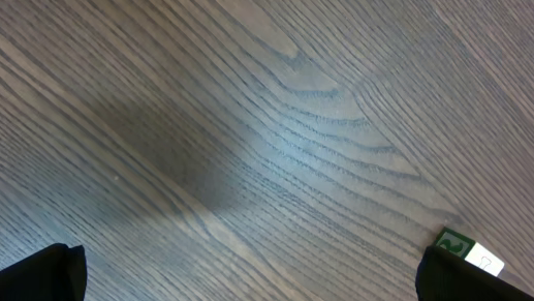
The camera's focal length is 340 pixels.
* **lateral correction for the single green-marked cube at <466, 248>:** right
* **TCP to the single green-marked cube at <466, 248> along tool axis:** 0.111m
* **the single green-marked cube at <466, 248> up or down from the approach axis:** down
